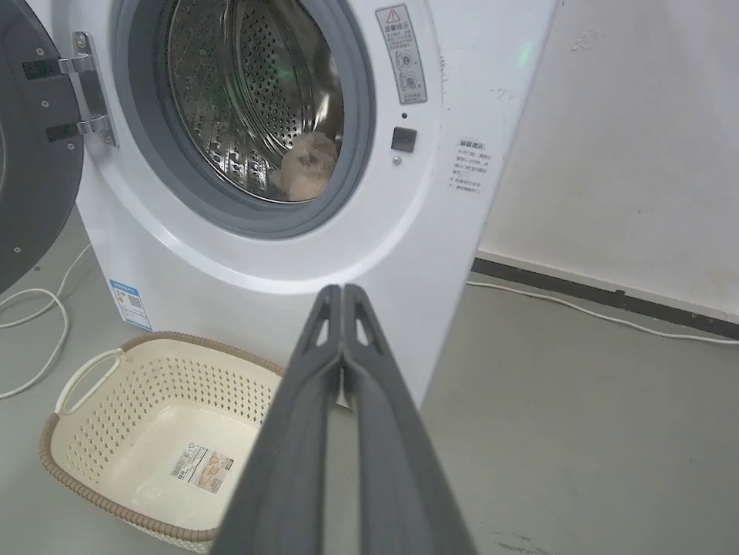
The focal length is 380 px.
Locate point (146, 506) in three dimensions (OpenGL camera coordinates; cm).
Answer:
(-31.9, -32.8, -50.0)

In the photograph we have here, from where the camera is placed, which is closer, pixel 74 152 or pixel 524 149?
pixel 74 152

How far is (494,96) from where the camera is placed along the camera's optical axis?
319mm

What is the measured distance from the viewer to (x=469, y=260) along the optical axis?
41.1 cm

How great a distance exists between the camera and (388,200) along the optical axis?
16.56 inches

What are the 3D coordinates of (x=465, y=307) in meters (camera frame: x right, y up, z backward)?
(0.229, -0.072, -0.937)

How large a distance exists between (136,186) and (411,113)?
0.422 meters

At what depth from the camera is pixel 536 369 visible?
0.812 m

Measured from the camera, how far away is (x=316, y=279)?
512 millimetres

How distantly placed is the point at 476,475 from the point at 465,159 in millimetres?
510

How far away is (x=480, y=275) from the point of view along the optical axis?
103.2 cm

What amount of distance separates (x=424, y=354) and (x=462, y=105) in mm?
309

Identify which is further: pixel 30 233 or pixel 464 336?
pixel 464 336

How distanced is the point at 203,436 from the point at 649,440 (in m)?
0.786

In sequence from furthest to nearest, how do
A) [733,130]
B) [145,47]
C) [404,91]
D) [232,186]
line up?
[733,130] > [232,186] > [145,47] > [404,91]

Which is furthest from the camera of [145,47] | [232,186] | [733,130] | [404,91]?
[733,130]

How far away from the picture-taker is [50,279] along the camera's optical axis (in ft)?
2.795

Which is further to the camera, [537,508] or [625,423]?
[625,423]

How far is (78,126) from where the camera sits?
0.444 meters

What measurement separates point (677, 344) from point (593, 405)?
33.2 cm

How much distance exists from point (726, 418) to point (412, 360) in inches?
27.36

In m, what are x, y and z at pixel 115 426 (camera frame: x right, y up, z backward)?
(-0.392, -0.232, -0.539)

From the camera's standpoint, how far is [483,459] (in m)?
0.641
